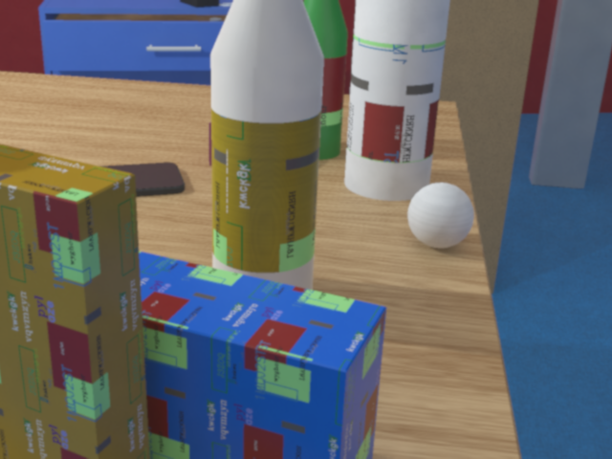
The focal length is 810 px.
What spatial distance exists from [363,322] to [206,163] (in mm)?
526

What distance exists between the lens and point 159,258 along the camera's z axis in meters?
0.447

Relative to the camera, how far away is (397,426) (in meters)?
0.484

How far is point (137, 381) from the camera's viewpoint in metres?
0.376

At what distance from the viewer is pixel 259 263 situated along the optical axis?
1.860 ft

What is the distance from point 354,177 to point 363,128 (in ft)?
0.179

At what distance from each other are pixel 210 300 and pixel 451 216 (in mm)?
324

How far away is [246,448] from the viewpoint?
0.395 m

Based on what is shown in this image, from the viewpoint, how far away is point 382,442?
18.52 inches

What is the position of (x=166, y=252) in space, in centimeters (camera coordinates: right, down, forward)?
(-11.8, 2.0, 68.2)

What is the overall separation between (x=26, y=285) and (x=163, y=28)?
1777 millimetres

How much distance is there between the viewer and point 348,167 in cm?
82.7

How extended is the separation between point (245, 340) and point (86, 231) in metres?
0.096

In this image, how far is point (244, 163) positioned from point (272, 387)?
0.203 meters

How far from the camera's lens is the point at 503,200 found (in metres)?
2.139

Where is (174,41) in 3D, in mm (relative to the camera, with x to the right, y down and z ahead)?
(-332, -475, 2036)

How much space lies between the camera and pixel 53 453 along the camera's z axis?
1.225 feet

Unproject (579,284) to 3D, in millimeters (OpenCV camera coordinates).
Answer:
(783, 158, 2334)
